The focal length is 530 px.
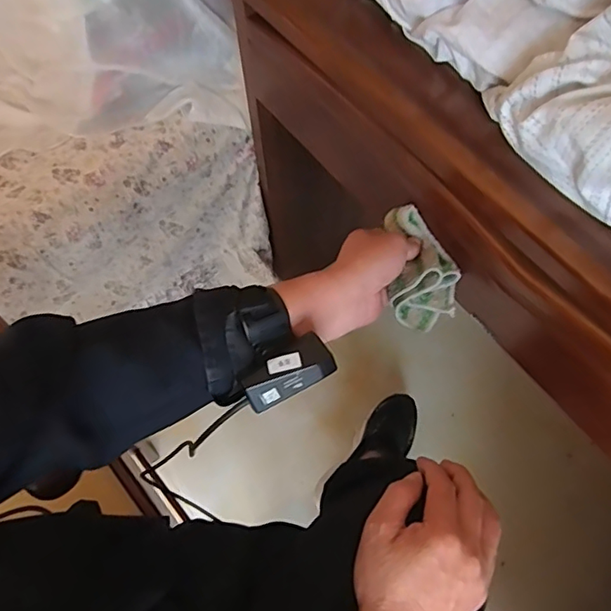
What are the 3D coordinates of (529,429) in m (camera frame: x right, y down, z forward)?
(0.450, 0.249, 1.067)

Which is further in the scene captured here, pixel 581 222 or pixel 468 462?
pixel 468 462

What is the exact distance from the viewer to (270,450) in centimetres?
108.3

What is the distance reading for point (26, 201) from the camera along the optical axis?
2.403 feet

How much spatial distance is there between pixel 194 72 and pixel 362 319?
54.2cm

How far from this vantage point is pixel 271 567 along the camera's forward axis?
1.538 ft

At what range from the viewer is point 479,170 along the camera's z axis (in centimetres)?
47.1

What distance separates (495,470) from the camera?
1.06 m

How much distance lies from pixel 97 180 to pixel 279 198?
28.8 centimetres

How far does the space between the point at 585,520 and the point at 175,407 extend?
918 mm

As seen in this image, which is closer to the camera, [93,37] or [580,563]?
[93,37]

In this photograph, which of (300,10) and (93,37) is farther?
(93,37)

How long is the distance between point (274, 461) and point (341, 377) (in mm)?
219

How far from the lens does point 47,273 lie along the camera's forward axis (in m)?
0.76

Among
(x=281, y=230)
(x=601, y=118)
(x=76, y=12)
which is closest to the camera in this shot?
(x=601, y=118)

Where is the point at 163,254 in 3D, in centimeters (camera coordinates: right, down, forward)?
(-23.6, -8.5, 88.3)

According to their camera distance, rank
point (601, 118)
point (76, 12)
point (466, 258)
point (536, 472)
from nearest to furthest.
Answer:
point (601, 118) < point (466, 258) < point (76, 12) < point (536, 472)

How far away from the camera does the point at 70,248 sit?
29.98 inches

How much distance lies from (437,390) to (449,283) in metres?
0.68

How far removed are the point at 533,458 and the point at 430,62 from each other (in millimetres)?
842

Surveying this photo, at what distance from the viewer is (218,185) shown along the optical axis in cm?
84.4

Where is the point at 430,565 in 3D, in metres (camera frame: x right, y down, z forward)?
(0.086, 0.179, 0.366)

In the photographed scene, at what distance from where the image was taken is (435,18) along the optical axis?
0.44 meters
